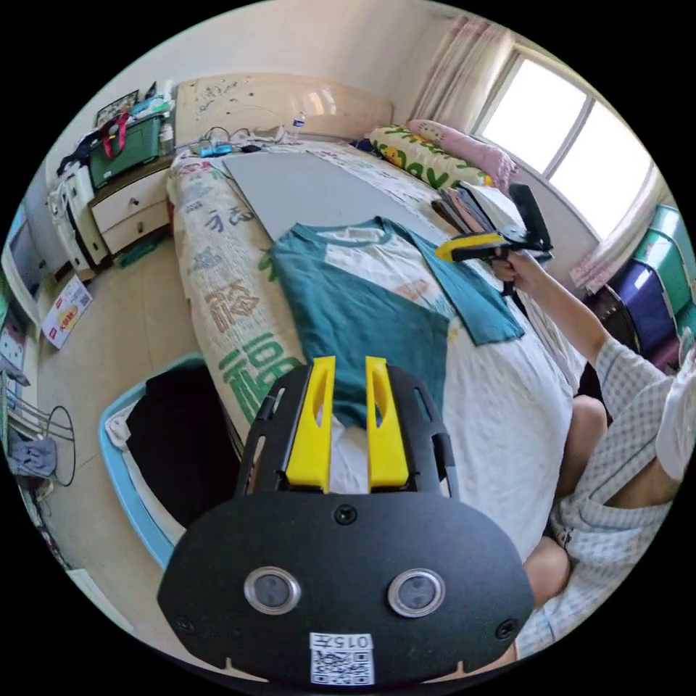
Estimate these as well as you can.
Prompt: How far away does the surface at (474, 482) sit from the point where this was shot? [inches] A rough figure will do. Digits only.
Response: 8

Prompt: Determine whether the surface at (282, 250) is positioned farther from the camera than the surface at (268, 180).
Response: no

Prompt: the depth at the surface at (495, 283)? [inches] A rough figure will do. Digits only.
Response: 19

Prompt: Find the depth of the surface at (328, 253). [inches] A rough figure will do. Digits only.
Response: 13

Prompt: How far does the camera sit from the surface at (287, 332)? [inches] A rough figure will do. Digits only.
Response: 10

